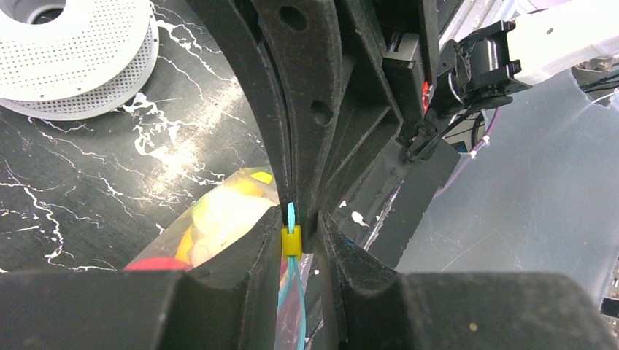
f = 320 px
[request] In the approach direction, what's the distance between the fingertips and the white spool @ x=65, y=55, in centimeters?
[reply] Looks like 19.1 centimeters.
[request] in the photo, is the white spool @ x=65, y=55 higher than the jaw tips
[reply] Yes.
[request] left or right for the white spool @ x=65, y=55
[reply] Pretty sure it's left.
